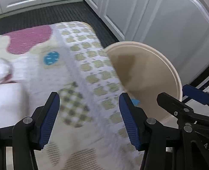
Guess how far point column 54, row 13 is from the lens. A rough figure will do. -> 1.09 m
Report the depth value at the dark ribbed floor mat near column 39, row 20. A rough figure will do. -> 1.01 m
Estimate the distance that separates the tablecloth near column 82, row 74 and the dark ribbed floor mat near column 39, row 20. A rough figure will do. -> 1.11 m
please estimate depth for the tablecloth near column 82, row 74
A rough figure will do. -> 0.23 m
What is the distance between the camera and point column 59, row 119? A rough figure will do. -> 0.18 m
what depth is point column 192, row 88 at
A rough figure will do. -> 0.19 m
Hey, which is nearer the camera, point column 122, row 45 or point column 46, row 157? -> Point column 46, row 157
